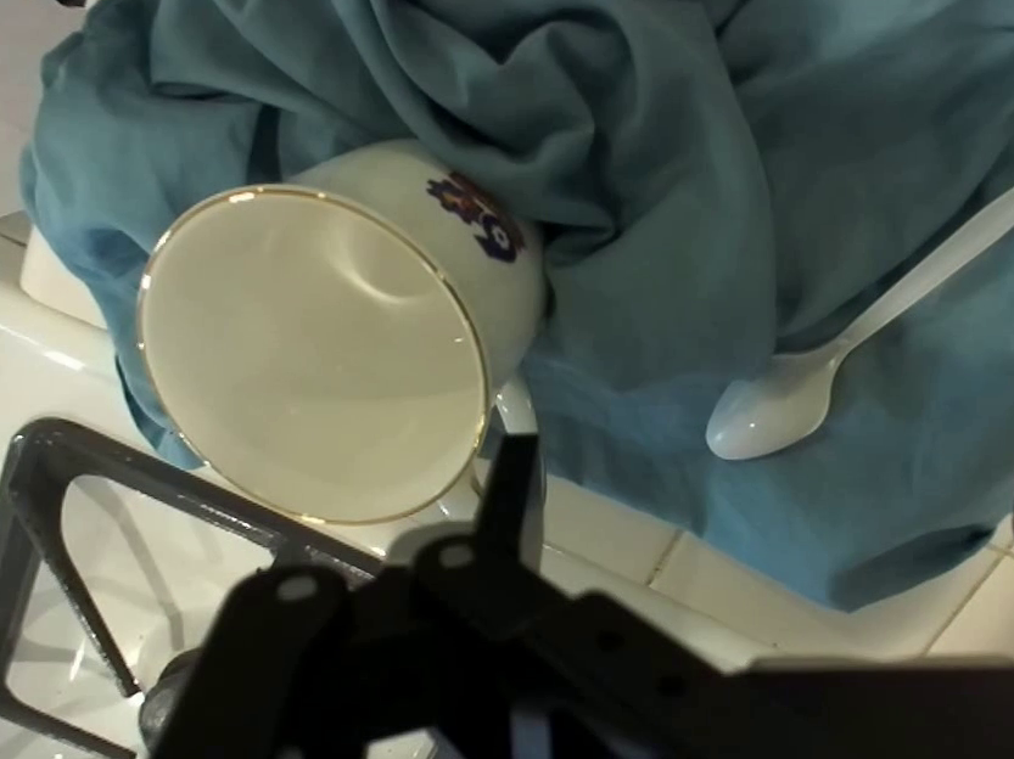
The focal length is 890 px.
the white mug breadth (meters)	0.085
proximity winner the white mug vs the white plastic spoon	white mug
